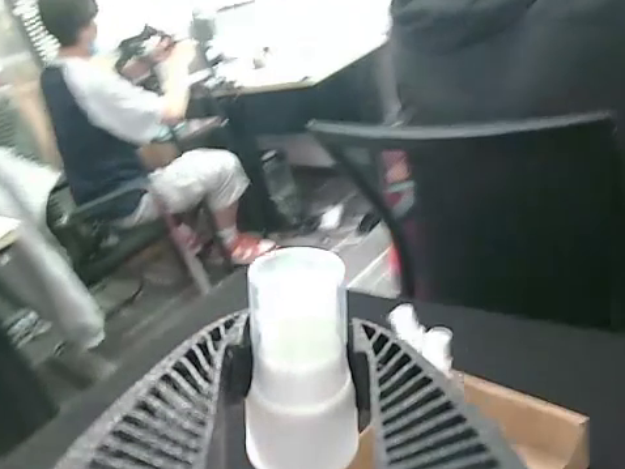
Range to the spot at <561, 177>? 2.3 feet.
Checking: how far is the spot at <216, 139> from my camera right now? 8.0 feet.
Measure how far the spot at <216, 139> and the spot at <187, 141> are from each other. 0.4 feet.
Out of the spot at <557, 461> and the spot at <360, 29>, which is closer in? The spot at <557, 461>.
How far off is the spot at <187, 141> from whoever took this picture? 7.7 feet.
